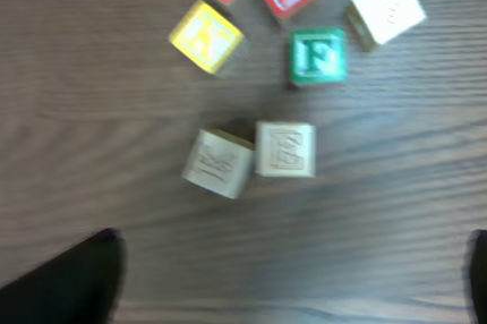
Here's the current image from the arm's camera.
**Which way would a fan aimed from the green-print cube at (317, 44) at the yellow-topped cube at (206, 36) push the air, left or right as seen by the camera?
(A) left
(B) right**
A

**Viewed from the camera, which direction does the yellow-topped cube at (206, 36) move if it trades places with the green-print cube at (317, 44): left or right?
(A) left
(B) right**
B

